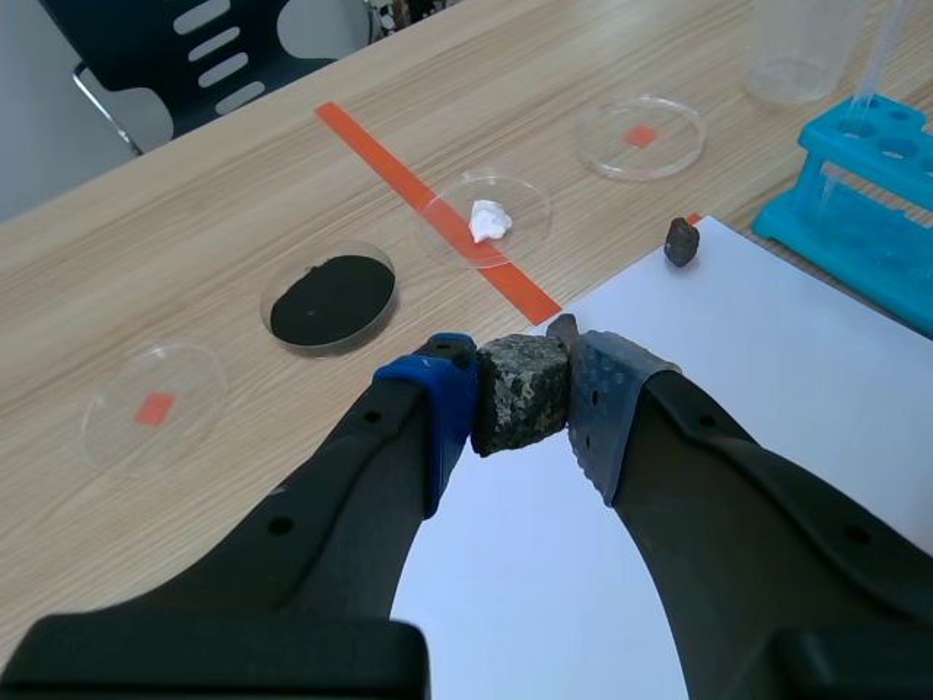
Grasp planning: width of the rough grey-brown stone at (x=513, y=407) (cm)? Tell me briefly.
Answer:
Probably around 2 centimeters.
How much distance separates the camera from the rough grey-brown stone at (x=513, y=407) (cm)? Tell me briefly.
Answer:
14 centimeters.
